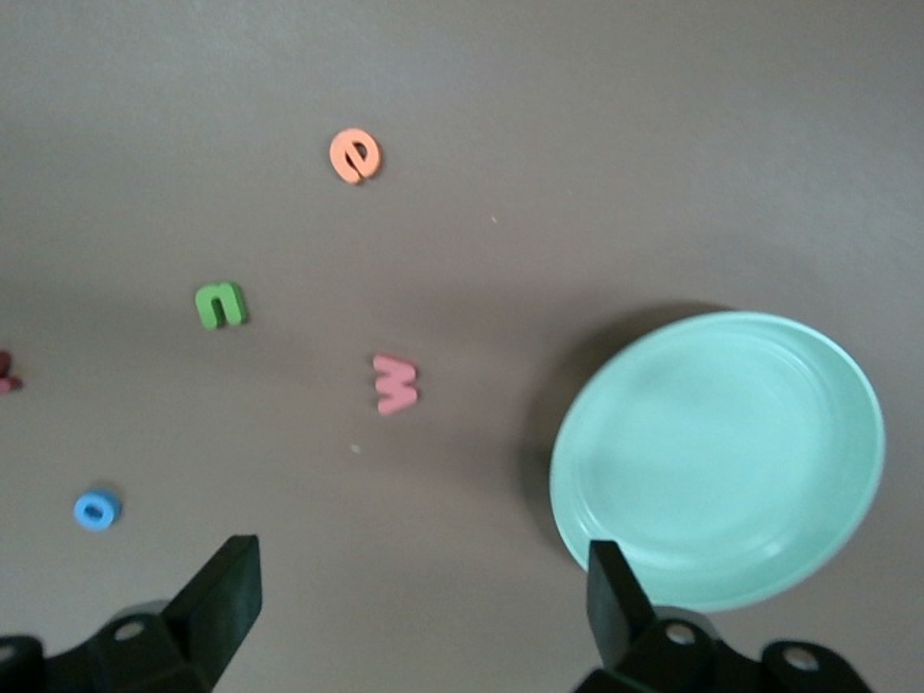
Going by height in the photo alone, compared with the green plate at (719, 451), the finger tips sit lower.
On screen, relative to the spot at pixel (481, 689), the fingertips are higher.
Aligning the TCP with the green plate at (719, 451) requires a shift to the right.
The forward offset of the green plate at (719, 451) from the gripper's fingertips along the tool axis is 182 millimeters.
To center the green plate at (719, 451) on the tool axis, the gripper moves 172 millimeters to the right and 26 millimeters down.
